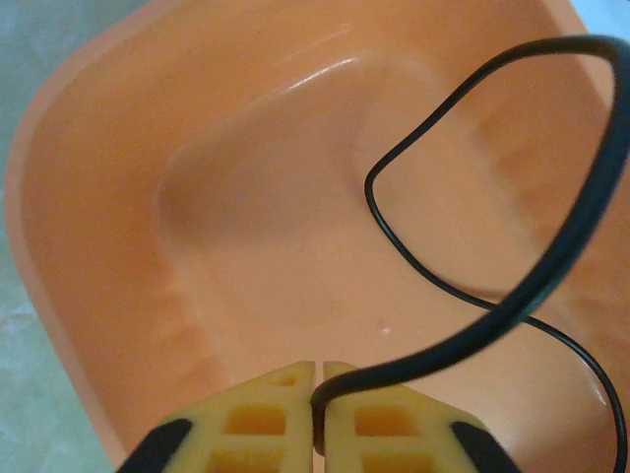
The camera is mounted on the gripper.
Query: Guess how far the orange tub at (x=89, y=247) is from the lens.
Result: roughly 5.0 inches
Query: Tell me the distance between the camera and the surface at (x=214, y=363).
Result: roughly 6.3 inches
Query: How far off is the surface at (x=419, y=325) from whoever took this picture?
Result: roughly 6.3 inches
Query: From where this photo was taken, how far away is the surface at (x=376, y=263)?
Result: roughly 6.3 inches
